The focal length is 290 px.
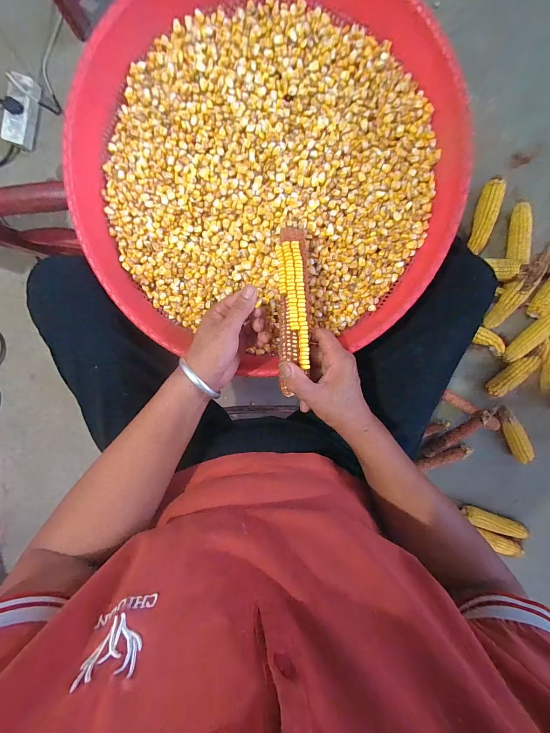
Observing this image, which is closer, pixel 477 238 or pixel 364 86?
pixel 364 86

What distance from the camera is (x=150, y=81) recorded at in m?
0.364

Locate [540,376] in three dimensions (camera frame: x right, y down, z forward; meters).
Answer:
(0.743, 0.028, 0.815)

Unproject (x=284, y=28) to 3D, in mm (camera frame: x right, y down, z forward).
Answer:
(11, -409, 352)

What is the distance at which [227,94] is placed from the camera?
36.6 cm

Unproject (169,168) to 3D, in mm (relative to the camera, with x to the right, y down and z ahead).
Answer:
(-138, -260, 382)

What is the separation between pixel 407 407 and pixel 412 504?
0.485 feet

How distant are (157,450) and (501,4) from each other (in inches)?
42.79

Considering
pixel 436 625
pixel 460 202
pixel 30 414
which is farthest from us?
pixel 30 414

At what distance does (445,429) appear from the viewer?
841mm

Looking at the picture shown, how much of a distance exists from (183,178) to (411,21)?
315 mm

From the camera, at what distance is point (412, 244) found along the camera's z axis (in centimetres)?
37.4

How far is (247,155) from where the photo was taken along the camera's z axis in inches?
14.58

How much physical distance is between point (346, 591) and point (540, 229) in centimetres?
109.4

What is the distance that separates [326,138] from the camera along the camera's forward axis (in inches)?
14.45

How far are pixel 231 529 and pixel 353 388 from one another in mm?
190

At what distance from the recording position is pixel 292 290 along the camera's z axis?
0.326 meters

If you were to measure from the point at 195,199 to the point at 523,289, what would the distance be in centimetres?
76.9

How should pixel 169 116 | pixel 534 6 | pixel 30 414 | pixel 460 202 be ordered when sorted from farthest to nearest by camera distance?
pixel 30 414 > pixel 534 6 > pixel 169 116 > pixel 460 202

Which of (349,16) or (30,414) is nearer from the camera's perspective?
(349,16)

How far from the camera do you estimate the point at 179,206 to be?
0.386 m

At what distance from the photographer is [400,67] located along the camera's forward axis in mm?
351

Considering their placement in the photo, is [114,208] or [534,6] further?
[534,6]
